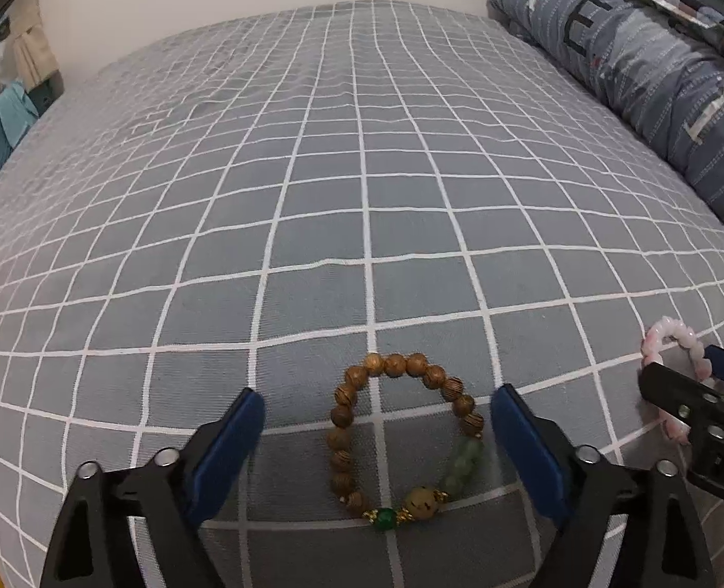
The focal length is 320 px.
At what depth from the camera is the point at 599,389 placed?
0.343 feet

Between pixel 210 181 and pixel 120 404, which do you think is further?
pixel 210 181

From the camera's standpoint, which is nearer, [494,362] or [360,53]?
[494,362]

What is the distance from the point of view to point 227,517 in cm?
8.1

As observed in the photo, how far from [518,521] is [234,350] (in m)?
0.13

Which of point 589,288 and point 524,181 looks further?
point 524,181

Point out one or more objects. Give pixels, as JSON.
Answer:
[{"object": "rolled blue striped quilt", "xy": [689, 90]}]

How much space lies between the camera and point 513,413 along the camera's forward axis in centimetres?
8.3

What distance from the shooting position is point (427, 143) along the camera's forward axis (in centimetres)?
22.9

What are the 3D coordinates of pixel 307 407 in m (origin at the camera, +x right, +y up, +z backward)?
(-0.020, -0.040, -0.107)

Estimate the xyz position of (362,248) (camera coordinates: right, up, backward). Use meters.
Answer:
(0.000, 0.022, -0.153)

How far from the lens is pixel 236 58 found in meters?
0.45

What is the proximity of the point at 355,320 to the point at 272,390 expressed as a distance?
4.3 centimetres

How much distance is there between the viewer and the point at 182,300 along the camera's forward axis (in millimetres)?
136

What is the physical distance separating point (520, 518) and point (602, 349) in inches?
3.40

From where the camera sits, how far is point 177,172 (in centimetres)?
21.3

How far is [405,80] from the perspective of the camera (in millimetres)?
338

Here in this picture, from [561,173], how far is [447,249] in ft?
0.51
